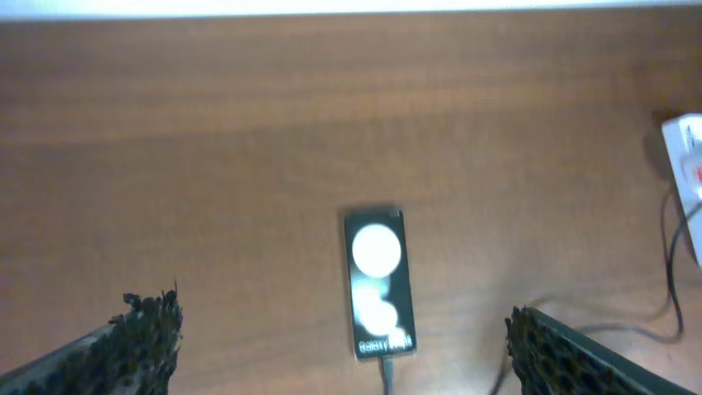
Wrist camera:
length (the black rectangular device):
16.4 cm
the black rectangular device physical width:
6.9 cm
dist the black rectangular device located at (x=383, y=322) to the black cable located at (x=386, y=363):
4.6 cm
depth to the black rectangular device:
39.6 cm
